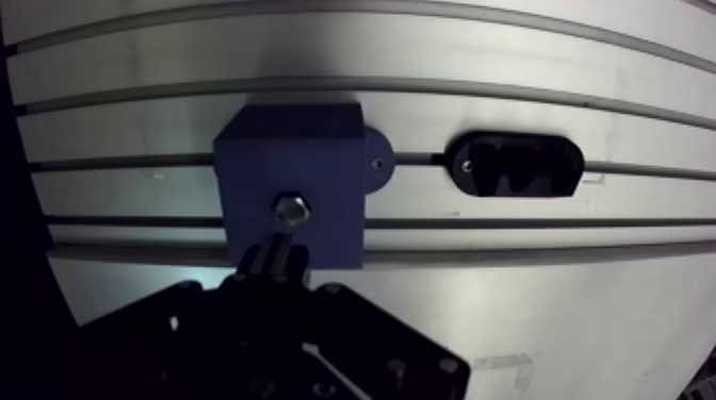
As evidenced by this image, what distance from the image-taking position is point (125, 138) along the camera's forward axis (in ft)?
0.83

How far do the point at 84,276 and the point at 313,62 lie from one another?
0.870 ft

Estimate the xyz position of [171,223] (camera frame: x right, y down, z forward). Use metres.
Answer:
(-0.141, 0.010, 0.292)

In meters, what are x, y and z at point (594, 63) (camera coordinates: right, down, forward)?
(0.167, -0.103, 0.234)

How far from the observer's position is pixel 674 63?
229 millimetres

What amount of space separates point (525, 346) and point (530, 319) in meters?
0.04

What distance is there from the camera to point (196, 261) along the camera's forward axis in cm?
29.5

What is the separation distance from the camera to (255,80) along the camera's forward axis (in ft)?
0.81

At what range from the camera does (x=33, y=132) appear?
0.25 metres

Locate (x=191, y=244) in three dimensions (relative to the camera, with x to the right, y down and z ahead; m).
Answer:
(-0.126, 0.026, 0.299)

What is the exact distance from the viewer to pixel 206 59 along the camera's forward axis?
9.16 inches

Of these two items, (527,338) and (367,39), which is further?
(527,338)

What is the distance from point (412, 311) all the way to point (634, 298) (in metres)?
0.23

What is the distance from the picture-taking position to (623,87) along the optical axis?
241mm

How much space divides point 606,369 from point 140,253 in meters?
0.49

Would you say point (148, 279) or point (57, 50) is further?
point (148, 279)

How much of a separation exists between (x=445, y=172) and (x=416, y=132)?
36mm

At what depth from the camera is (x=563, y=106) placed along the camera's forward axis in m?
0.25

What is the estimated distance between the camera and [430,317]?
325 mm

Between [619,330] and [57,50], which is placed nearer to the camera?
[57,50]

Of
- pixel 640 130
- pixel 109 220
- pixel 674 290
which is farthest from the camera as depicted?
pixel 674 290

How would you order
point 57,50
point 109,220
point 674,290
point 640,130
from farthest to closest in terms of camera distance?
point 674,290, point 109,220, point 640,130, point 57,50

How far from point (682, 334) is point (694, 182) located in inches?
8.59
